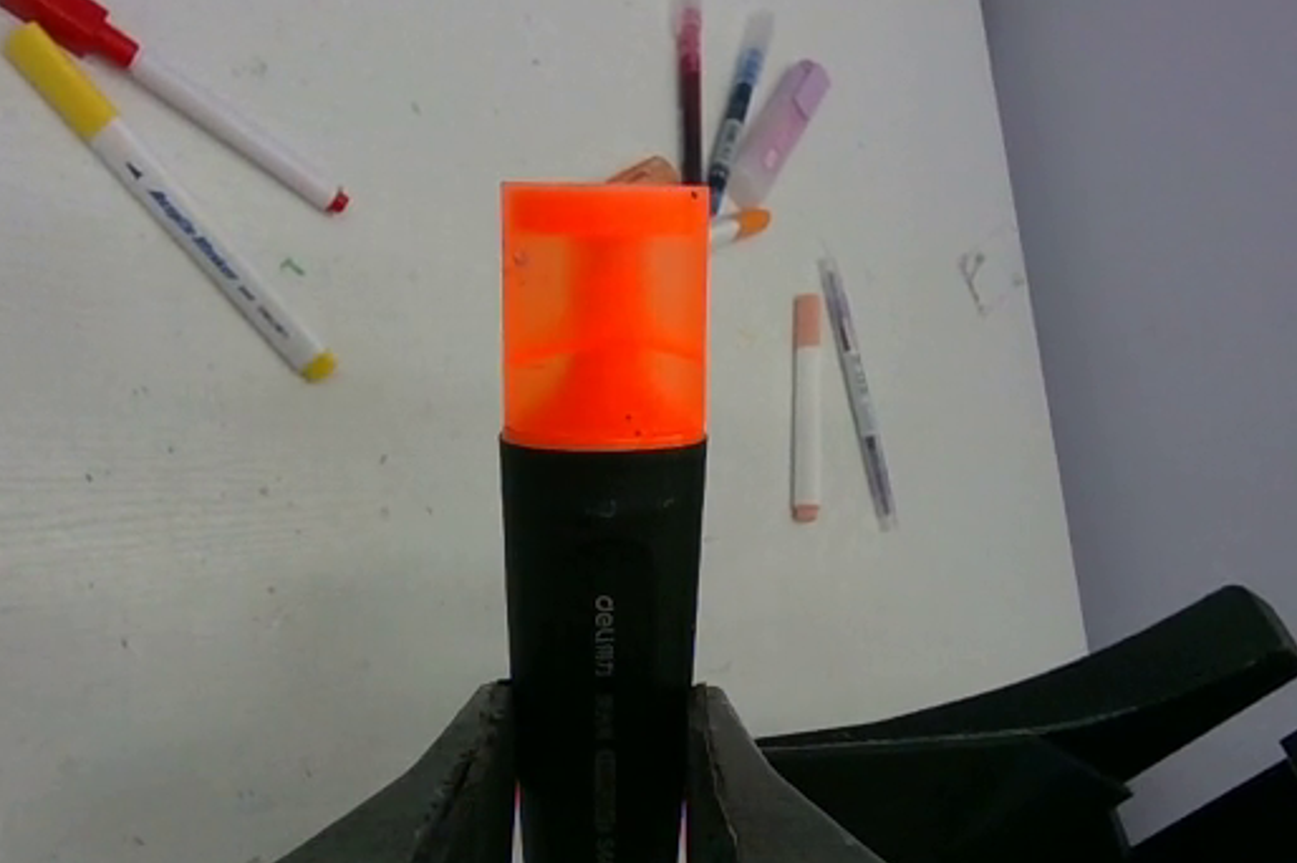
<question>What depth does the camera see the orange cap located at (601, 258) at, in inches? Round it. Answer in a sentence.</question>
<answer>The orange cap located at (601, 258) appears at a camera distance of 4 in.</answer>
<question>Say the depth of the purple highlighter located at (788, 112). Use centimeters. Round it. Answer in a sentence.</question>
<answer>Seen from the camera, the purple highlighter located at (788, 112) lies at a depth of 53 cm.</answer>
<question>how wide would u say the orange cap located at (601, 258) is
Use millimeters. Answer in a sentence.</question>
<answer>The breadth of the orange cap located at (601, 258) is about 25 mm.</answer>
